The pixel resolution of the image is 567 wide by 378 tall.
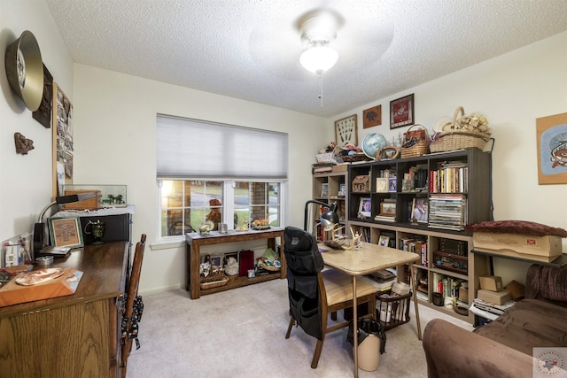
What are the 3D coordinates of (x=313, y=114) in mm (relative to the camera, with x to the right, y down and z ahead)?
(509, -1277, 4176)

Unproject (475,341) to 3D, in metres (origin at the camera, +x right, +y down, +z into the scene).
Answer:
(0.69, 0.55, 0.88)

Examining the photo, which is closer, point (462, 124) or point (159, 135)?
point (462, 124)

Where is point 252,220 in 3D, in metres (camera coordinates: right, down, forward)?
(-0.46, 0.48, 3.68)

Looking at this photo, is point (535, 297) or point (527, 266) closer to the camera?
point (535, 297)

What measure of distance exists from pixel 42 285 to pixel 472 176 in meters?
3.04

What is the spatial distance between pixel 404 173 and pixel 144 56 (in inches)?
122

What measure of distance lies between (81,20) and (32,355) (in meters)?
2.27

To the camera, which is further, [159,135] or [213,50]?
[159,135]

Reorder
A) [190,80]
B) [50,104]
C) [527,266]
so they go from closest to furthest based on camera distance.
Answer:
[50,104] → [527,266] → [190,80]

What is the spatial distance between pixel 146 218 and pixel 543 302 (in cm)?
366

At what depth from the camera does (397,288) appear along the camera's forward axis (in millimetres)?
2160

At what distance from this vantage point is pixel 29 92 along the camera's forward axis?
1389 mm

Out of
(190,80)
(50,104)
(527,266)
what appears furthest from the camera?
(190,80)

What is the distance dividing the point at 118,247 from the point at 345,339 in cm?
192

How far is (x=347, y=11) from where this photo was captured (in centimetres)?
173

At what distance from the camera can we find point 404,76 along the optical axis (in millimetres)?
2787

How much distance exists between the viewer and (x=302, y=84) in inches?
116

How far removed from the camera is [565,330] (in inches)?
54.9

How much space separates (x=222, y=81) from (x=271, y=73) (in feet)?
2.14

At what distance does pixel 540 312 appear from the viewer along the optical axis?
1.59 metres

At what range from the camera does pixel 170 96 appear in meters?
2.99

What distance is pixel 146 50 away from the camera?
2.28 meters
